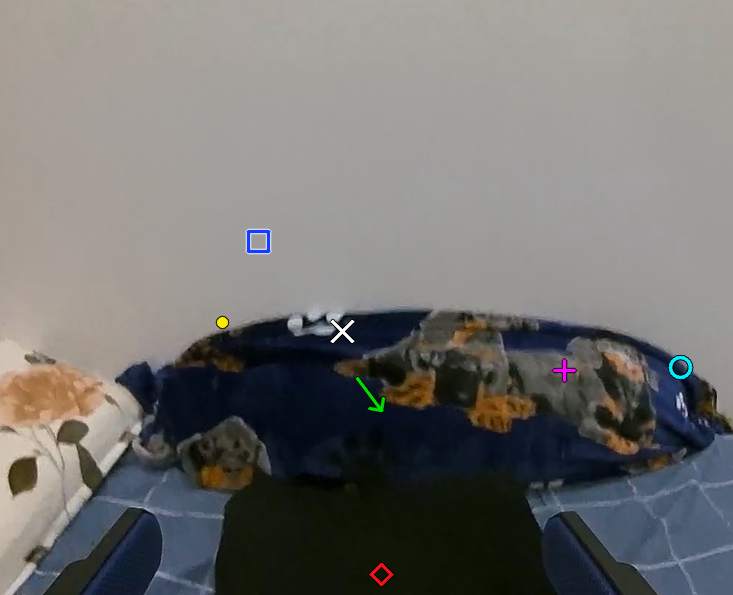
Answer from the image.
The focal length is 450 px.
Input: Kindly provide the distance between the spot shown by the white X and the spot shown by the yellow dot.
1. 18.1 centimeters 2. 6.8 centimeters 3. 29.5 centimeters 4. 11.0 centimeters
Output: 1
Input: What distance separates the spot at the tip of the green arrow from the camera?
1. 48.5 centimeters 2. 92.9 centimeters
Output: 1
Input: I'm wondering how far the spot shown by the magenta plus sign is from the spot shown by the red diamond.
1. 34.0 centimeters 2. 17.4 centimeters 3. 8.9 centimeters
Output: 1
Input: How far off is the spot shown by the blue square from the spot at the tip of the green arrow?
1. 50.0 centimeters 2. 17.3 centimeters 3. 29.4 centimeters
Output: 3
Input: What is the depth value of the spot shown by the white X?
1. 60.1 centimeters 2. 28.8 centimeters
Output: 1
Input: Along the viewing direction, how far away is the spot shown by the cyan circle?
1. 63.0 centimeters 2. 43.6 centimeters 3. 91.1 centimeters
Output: 1
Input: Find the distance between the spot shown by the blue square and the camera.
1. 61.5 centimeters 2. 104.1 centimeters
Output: 1
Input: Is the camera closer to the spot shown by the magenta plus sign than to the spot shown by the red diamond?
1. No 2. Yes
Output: 1
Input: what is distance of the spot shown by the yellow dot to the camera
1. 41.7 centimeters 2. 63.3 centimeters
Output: 2
